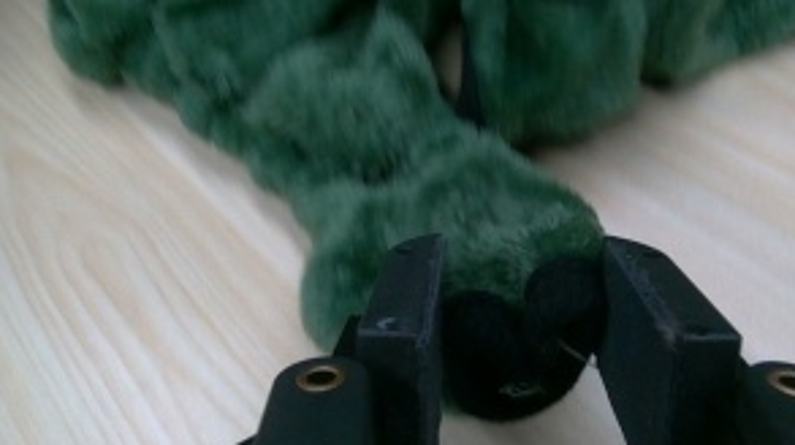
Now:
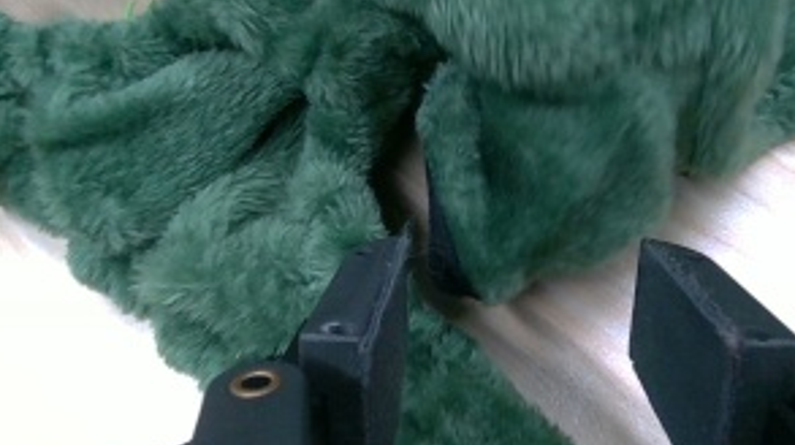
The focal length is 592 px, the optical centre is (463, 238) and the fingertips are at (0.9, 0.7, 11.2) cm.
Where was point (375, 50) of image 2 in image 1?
out of view
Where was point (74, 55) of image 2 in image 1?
out of view
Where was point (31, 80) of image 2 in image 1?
out of view
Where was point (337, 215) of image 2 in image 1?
[400, 61]
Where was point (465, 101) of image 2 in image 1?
out of view
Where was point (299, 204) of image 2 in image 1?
[371, 59]
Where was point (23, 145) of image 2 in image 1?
[144, 23]
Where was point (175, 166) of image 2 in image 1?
[272, 29]
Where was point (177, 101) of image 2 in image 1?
out of view
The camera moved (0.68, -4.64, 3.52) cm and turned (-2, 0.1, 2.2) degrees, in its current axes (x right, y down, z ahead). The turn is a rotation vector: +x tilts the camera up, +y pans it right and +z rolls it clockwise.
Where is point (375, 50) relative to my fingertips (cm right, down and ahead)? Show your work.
In image 1: out of view, so can't triangulate
Depth by eye: about 12.4 cm
Right of the camera = (x - centre x) * depth / focal length = (375 - 463) * 12.4 / 592 = -1.8 cm
Down from the camera = (y - centre y) * depth / focal length = (50 - 238) * 12.4 / 592 = -3.9 cm
From the fingertips = (right, down, depth) - fingertips = (-1.8, -3.9, 12.4) - (0.9, 0.7, 11.2) = (-2.7, -4.6, 1.2) cm
Would closing now pinch that exact spot? no
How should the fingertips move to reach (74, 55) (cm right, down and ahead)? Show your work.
In image 1: out of view, so can't triangulate
Depth by eye: about 13.8 cm
Right of the camera = (x - centre x) * depth / focal length = (74 - 463) * 13.8 / 592 = -9.1 cm
Down from the camera = (y - centre y) * depth / focal length = (55 - 238) * 13.8 / 592 = -4.3 cm
From the fingertips = (right, down, depth) - fingertips = (-9.1, -4.3, 13.8) - (0.9, 0.7, 11.2) = (-10.0, -5.0, 2.6) cm
Would closing now pinch that exact spot? no
